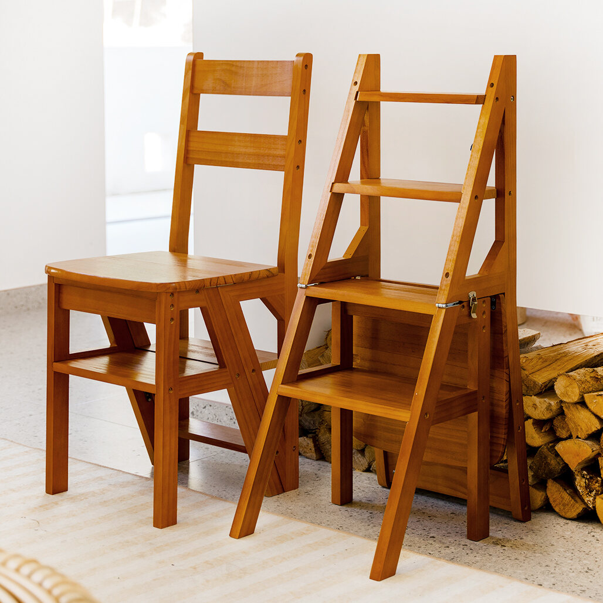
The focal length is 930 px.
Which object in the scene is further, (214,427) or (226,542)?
(214,427)

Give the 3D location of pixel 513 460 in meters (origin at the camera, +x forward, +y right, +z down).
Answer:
(2.13, 0.48, 0.36)

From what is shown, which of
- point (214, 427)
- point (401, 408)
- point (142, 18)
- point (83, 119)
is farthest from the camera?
point (142, 18)

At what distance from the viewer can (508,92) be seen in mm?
1938

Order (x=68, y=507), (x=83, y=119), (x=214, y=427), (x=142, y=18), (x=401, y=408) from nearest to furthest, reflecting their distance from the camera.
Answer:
1. (x=401, y=408)
2. (x=68, y=507)
3. (x=214, y=427)
4. (x=83, y=119)
5. (x=142, y=18)

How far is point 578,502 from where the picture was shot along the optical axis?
2.21 metres

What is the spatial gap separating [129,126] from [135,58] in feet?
2.28

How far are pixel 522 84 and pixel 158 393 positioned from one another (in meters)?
1.14

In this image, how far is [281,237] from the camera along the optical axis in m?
2.31

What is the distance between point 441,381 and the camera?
1957 mm

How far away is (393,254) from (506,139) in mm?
652

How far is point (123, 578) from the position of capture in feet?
6.07

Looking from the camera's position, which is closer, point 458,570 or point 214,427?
point 458,570

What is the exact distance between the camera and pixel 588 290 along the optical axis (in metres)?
2.24

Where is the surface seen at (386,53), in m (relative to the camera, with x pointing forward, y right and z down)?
(2.48, 0.23, -0.66)

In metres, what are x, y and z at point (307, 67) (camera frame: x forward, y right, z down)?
(2.24, 0.01, -0.56)

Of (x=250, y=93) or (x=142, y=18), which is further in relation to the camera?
(x=142, y=18)

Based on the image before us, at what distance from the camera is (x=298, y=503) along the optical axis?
7.57ft

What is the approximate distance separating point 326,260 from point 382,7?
0.79 m

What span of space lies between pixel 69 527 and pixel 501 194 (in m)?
1.22

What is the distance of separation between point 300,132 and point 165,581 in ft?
3.56

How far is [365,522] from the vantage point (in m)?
2.19

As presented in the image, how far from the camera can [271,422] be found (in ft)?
6.73
